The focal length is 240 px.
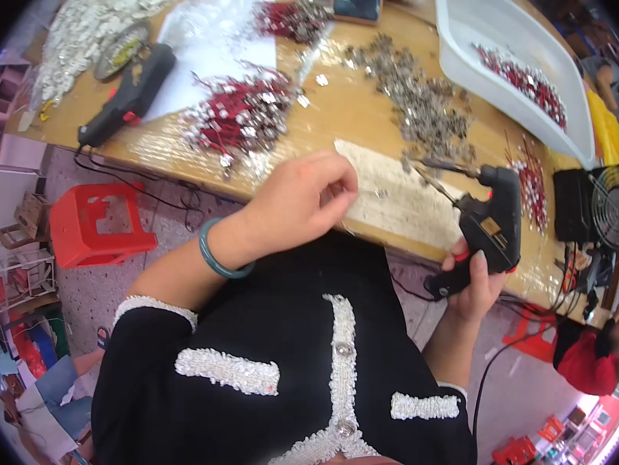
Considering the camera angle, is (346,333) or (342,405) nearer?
(342,405)

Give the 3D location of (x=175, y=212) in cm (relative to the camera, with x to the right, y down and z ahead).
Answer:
(-66.4, -10.4, 104.5)

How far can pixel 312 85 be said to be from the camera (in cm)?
25.7

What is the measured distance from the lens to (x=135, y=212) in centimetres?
91.3

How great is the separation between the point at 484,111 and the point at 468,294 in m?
0.286

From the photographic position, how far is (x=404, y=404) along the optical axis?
166 mm

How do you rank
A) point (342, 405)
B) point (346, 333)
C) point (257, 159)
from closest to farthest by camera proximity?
point (342, 405), point (346, 333), point (257, 159)

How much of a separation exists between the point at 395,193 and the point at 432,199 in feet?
0.174

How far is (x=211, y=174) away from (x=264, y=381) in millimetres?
229

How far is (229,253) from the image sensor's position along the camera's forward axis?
219mm

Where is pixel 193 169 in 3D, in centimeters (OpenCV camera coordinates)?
(-14.3, -7.8, 26.3)

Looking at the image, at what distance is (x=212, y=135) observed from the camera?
0.771 feet

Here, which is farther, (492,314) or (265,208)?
(492,314)

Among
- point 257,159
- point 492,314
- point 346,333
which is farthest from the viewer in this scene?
point 492,314

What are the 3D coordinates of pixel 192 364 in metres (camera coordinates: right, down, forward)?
(-0.089, 0.098, 0.143)

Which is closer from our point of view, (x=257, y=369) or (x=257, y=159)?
(x=257, y=369)

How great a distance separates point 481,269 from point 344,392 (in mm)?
173

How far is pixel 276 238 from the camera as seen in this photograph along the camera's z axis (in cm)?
21.1

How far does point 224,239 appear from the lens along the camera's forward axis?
0.217 metres

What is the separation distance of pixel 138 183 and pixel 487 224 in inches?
52.61

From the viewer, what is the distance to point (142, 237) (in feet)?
3.209

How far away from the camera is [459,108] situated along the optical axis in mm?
263

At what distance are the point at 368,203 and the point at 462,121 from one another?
189mm
